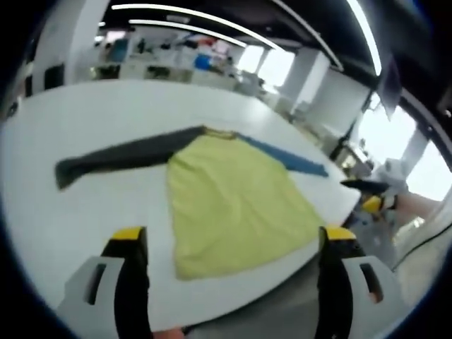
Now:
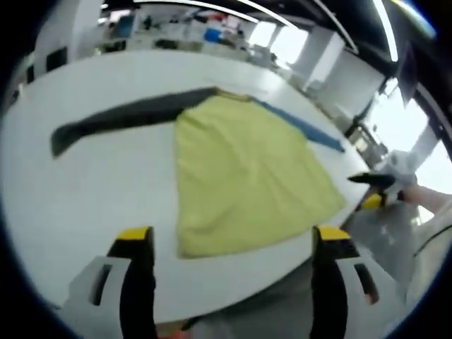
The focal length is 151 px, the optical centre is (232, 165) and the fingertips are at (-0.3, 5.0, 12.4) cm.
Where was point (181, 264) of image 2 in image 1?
[178, 284]
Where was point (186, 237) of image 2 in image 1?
[181, 263]
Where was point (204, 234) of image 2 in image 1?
[195, 261]
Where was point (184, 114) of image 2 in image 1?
[175, 156]
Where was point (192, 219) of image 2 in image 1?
[185, 250]
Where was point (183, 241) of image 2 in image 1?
[179, 267]
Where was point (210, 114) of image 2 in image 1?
[198, 155]
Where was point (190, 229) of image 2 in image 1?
[183, 257]
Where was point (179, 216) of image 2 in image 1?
[174, 248]
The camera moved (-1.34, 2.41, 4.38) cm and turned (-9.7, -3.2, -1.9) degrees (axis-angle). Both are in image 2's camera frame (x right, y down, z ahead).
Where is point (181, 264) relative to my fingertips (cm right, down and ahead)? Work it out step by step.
Same point in image 1: (178, 284)
Lens distortion: too large to triangulate
Estimated depth ~ 13.0 cm
Right of the camera ~ -5.4 cm
Down from the camera ~ 10.7 cm
From the fingertips = (right, down, depth) - fingertips = (-5.4, 10.7, 13.0) - (-0.3, 5.0, 12.4) = (-5.1, 5.7, 0.6) cm
If I closed now, would that point be between the fingertips? no
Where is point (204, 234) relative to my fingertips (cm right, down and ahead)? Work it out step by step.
Same point in image 1: (195, 261)
Lens distortion: too large to triangulate
Estimated depth ~ 15.6 cm
Right of the camera ~ -3.1 cm
Down from the camera ~ 7.9 cm
From the fingertips = (right, down, depth) - fingertips = (-3.1, 7.9, 15.6) - (-0.3, 5.0, 12.4) = (-2.8, 2.9, 3.2) cm
If I closed now, would that point be between the fingertips? no
